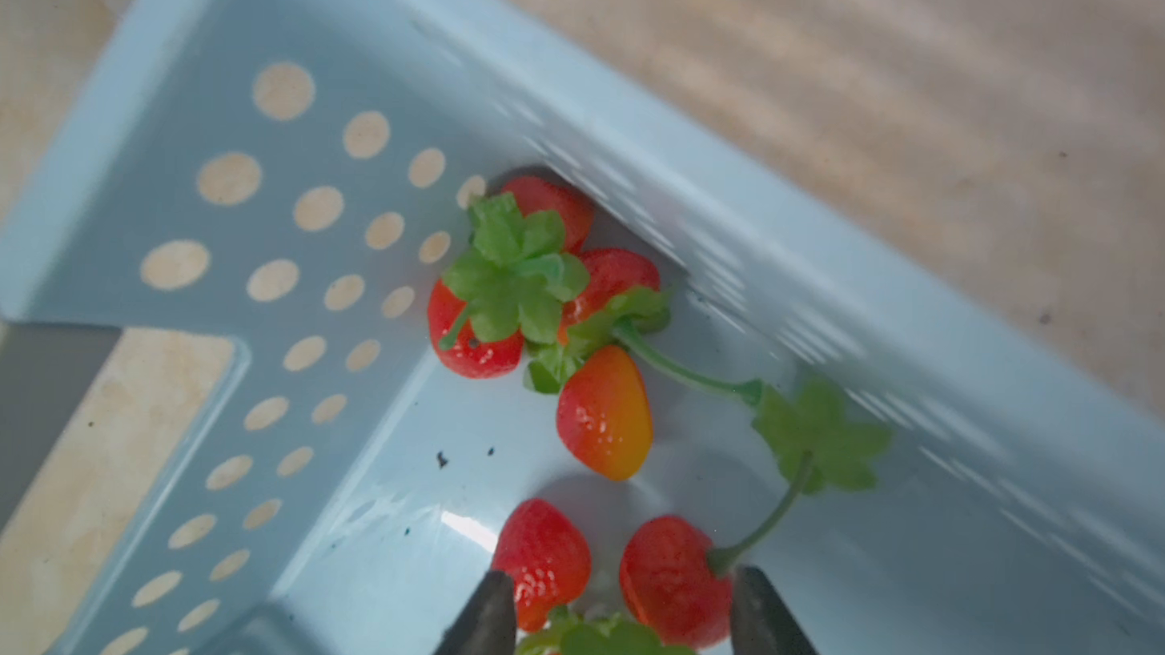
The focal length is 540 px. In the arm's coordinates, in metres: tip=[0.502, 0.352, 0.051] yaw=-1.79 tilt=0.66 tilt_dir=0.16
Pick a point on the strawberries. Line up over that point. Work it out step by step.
Strawberries: pixel (604, 411)
Spot straight below the gripper: (656, 534)
Offset right in the image ~ -0.009 m
Offset up in the image ~ 0.025 m
Image right, in the arm's axes = (cos(yaw), sin(yaw)) = (cos(-1.79), sin(-1.79)) = (-0.217, -0.976)
Image up, in the arm's axes = (-sin(yaw), cos(yaw)) = (0.976, -0.217)
Move = offset right * image right + offset up * image up = -0.009 * (-0.217, -0.976) + 0.025 * (0.976, -0.217) = (0.026, 0.003) m
Goal = tip + move = (0.502, 0.352) + (0.026, 0.003) = (0.528, 0.355) m
Distance to move = sqrt(0.026**2 + 0.003**2) = 0.026 m
Lined up before moving (within 0.02 m)? 0.026 >= 0.02, so no
